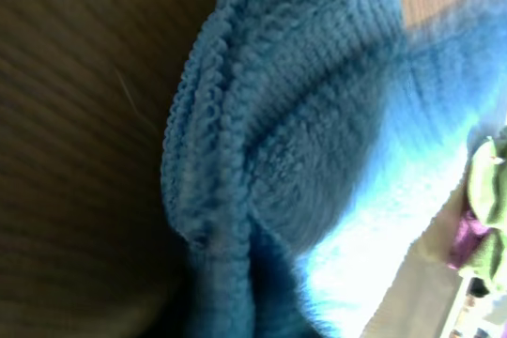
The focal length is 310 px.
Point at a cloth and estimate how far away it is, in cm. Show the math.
Location: (496, 263)
Edges: (493, 139), (493, 286)
Size in pixels = 286 - 139 = 147 px
Actual size ≈ 23.7 cm
Depth = focal length * actual size / size in pixels = 310 * 23.7 / 147 = 50.0 cm
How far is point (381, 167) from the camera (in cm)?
10.9
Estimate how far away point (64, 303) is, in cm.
7.3
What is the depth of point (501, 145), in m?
0.465
